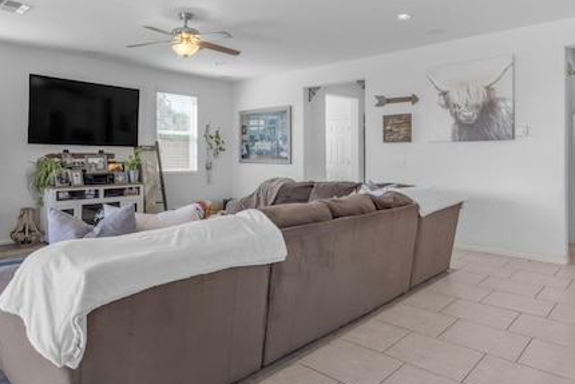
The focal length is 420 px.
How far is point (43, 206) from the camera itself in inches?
207

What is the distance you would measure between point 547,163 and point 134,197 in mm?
5180

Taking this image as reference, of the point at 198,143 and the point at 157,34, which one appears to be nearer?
the point at 157,34

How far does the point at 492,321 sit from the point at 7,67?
5876mm

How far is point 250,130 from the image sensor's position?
307 inches

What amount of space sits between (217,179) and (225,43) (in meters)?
3.12

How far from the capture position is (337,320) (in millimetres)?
2840

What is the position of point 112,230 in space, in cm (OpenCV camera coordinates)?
(-83, 19, 191)

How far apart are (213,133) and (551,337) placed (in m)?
6.05

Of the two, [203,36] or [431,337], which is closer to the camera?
[431,337]

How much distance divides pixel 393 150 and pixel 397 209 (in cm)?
288

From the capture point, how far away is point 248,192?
7.86 metres

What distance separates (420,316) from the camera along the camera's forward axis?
3235 mm

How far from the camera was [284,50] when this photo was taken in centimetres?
567

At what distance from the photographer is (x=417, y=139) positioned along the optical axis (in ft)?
19.2

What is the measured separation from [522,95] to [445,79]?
2.80 ft

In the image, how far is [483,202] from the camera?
5.40 m

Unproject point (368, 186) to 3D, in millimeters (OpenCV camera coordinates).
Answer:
(785, -57, 4335)

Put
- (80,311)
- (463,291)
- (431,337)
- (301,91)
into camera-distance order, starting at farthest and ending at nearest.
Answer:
1. (301,91)
2. (463,291)
3. (431,337)
4. (80,311)

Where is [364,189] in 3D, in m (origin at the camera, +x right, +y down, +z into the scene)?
(0.71, -0.03, 4.12)

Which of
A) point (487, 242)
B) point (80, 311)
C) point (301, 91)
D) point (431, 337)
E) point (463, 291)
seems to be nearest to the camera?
point (80, 311)

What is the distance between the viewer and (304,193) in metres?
5.33

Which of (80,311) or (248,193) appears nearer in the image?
(80,311)
